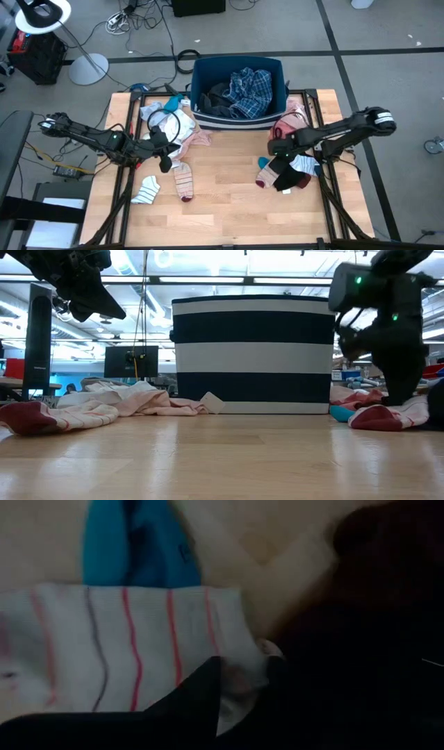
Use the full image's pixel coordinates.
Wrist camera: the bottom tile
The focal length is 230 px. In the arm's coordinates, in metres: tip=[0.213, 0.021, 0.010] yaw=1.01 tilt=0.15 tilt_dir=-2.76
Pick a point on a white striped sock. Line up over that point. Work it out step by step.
White striped sock: at (242, 676)
Where the gripper would land: (245, 664)
Gap right in the image ≈ -0.001 m
Gap up in the image ≈ -0.003 m
Image right, in the arm's axes = (cos(yaw), sin(yaw)) = (cos(1.01), sin(1.01)) = (0.532, 0.847)
Image up, in the arm's axes = (-sin(yaw), cos(yaw)) = (-0.847, 0.532)
Move = gap right · image right + gap up · image up = -0.001 · (0.532, 0.847) + (-0.003) · (-0.847, 0.532) = (0.002, -0.002) m
Target = tip + move = (0.213, 0.021) + (0.002, -0.002) = (0.215, 0.019) m
Length of the move = √(0.002² + (-0.002)²) = 0.003 m
Already lined up (within 0.02 m)? 0.003 < 0.02, so yes
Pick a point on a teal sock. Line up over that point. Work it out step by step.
Teal sock: at (139, 548)
Where the gripper would land: (245, 664)
Gap right in the image ≈ -0.051 m
Gap up in the image ≈ 0.054 m
Image right, in the arm's axes = (cos(yaw), sin(yaw)) = (cos(1.01), sin(1.01)) = (0.532, 0.847)
Image up, in the arm's axes = (-sin(yaw), cos(yaw)) = (-0.847, 0.532)
Move = gap right · image right + gap up · image up = -0.051 · (0.532, 0.847) + 0.054 · (-0.847, 0.532) = (-0.073, -0.014) m
Target = tip + move = (0.213, 0.021) + (-0.073, -0.014) = (0.140, 0.007) m
Length of the move = √((-0.073)² + (-0.014)²) = 0.074 m
Already lined up (within 0.02 m)? 0.074 ≥ 0.02, so no
